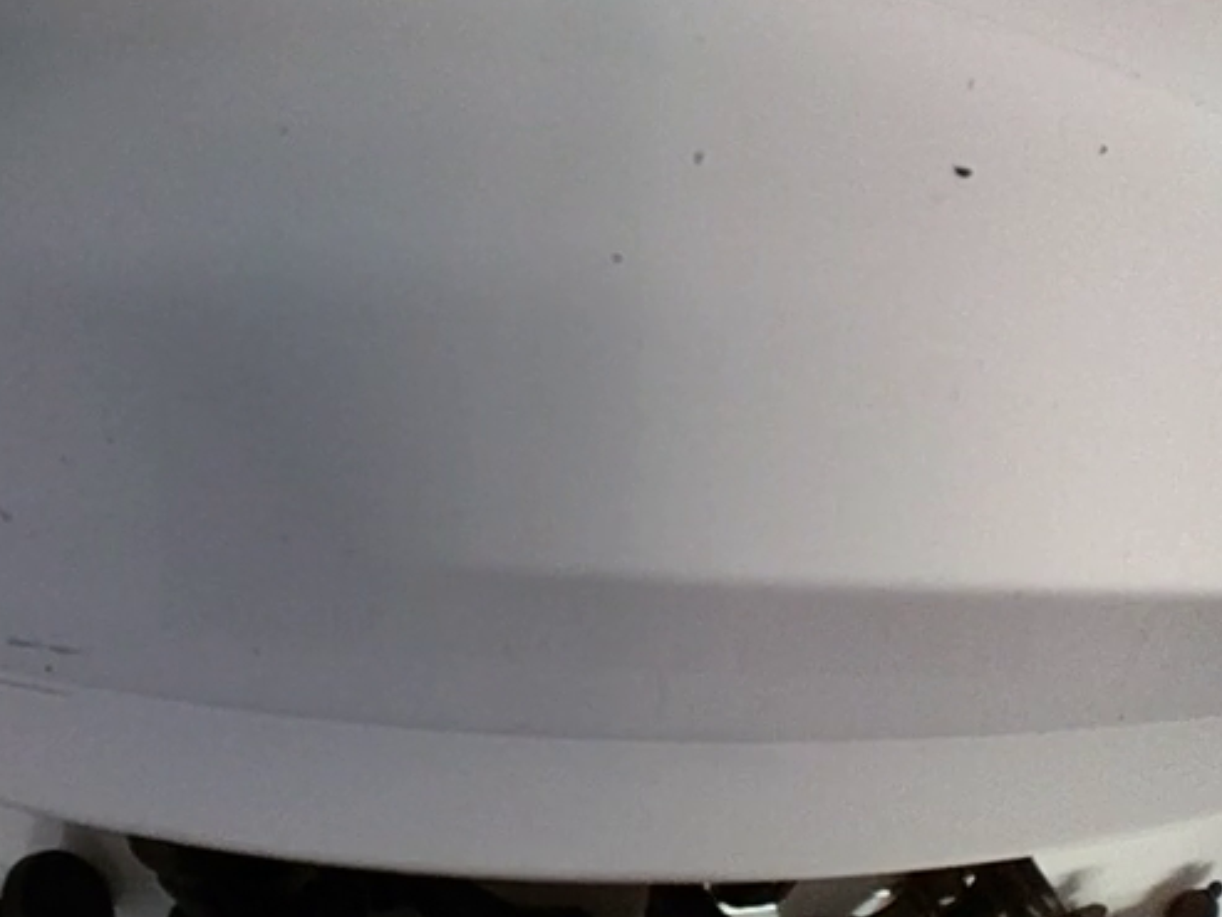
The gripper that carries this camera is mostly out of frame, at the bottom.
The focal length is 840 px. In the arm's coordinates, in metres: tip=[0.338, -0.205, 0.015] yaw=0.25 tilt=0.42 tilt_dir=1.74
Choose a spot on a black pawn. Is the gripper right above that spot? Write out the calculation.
Black pawn: at (48, 915)
Going straight down, the gripper lands at: (506, 901)
Offset right in the image ~ -0.057 m
Offset up in the image ~ -0.003 m
Image right, in the arm's axes = (cos(yaw), sin(yaw)) = (cos(0.25), sin(0.25)) = (0.969, 0.247)
Image up, in the arm's axes = (-sin(yaw), cos(yaw)) = (-0.247, 0.969)
Move = offset right * image right + offset up * image up = -0.057 * (0.969, 0.247) + (-0.003) * (-0.247, 0.969) = (-0.054, -0.017) m
New position = tip + move = (0.338, -0.205) + (-0.054, -0.017) = (0.284, -0.222) m
Distance to move = sqrt((-0.054)**2 + (-0.017)**2) = 0.057 m
Lined up (within 0.02 m)? 0.057 >= 0.02, so no
